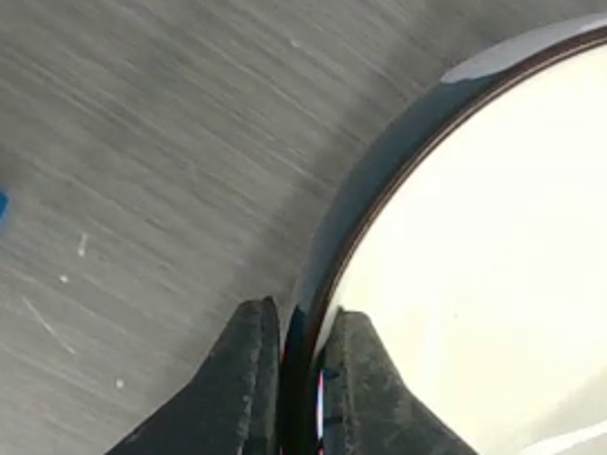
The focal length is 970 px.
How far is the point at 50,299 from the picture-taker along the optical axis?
44.4cm

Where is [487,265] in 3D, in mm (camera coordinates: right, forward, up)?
(31, 163, -6)

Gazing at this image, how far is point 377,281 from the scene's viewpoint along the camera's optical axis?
0.15m

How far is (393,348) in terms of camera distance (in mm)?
159

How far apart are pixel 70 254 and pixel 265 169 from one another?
104 mm

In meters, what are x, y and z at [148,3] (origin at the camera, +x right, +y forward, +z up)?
(-0.073, 0.460, 0.107)

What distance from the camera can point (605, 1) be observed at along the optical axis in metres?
0.56

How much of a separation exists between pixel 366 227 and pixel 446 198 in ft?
0.12

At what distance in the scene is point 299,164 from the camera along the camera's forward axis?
48.8 cm

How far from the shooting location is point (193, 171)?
468 millimetres

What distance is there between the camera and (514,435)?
171 mm

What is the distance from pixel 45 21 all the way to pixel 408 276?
331mm

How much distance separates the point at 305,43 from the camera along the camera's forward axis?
48.9 cm

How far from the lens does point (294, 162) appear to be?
487 mm

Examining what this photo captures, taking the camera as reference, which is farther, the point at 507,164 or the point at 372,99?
the point at 372,99

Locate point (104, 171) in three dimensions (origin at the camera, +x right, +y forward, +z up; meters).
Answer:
(-0.093, 0.453, 0.026)

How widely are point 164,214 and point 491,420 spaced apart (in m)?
0.31

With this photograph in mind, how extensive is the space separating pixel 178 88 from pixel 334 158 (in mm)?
88

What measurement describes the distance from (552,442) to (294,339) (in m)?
0.07
